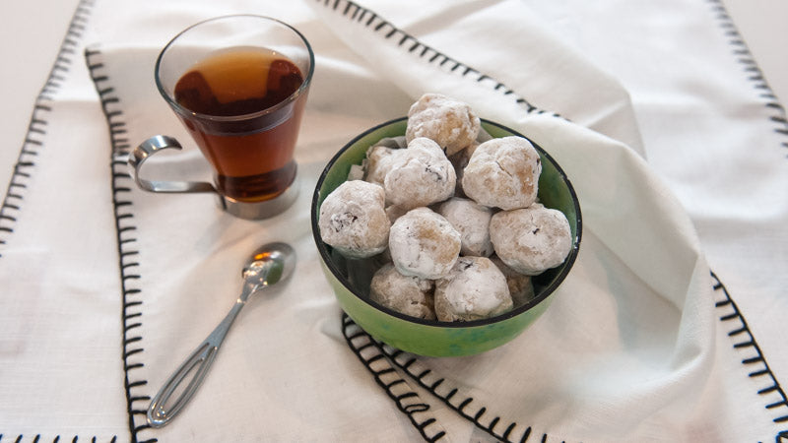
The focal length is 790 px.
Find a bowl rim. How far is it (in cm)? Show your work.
Pixel: (435, 322)
Endpoints: (311, 223), (575, 257)
Size in the image = sqrt((575 - 311)^2 + (257 - 223)^2) = 266 px
Actual size: about 13.0 cm
Distance = focal length * actual size / size in the image = 790 * 13.0 / 266 = 38.6 cm
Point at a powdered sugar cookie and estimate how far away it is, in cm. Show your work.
Pixel: (503, 173)
Endpoints: (463, 188), (540, 159)
Size in the image = sqrt((540 - 463)^2 + (188 - 159)^2) = 82 px
Actual size: about 4.1 cm
Distance = focal length * actual size / size in the image = 790 * 4.1 / 82 = 39.5 cm
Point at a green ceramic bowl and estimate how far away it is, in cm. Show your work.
Pixel: (435, 330)
Endpoints: (321, 255), (565, 275)
Size in the image = sqrt((565 - 321)^2 + (275 - 255)^2) = 245 px
Actual size: about 12.2 cm
Distance = focal length * actual size / size in the image = 790 * 12.2 / 245 = 39.3 cm
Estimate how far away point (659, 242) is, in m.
0.463
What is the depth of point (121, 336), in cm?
44.7
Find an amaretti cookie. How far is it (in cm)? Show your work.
Pixel: (531, 238)
Endpoints: (490, 234), (571, 242)
Size in the image = sqrt((571 - 490)^2 + (242 - 234)^2) = 81 px
Actual size: about 4.1 cm
Distance = focal length * actual size / size in the image = 790 * 4.1 / 81 = 40.0 cm
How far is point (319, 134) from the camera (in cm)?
55.4
